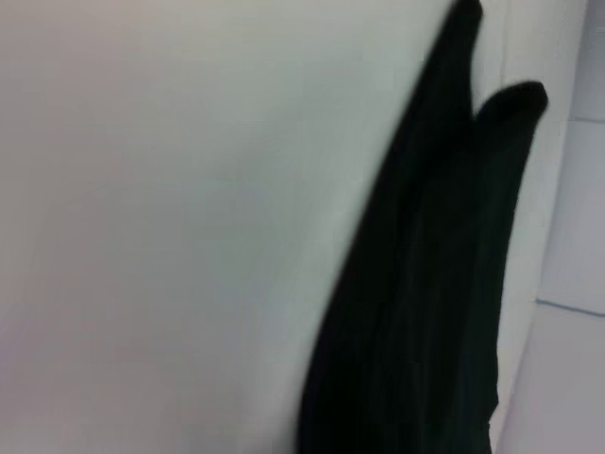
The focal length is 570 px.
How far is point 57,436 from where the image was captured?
3.23 inches

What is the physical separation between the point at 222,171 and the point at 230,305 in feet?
0.094

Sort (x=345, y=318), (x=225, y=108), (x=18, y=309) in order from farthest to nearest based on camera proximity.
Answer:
(x=345, y=318)
(x=225, y=108)
(x=18, y=309)

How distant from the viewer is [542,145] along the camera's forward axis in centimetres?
62.1

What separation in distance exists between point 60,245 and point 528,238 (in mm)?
705

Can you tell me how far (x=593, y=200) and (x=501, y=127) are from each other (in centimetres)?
83.6

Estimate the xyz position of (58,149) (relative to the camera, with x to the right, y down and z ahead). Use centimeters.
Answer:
(-2.9, -1.0, 7.2)

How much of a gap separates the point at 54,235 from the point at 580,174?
102.6cm

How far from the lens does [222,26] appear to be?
96 millimetres

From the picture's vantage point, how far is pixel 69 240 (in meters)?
0.076

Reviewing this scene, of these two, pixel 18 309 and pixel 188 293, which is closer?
pixel 18 309

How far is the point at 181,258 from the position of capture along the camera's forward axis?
9.9 centimetres

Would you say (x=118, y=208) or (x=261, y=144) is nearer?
(x=118, y=208)

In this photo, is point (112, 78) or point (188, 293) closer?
point (112, 78)

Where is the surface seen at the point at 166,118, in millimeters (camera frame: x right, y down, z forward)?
(-20, -17, 88)

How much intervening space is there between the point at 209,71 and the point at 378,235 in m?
0.103

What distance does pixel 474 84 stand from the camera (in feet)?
0.918

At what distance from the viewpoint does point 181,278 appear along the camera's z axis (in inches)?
3.93

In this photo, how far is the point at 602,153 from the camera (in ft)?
3.081

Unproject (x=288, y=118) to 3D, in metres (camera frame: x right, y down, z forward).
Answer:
(-0.002, -0.024, 0.123)

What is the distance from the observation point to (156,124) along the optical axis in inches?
3.40

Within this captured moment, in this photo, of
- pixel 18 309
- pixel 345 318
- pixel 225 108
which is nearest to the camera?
pixel 18 309
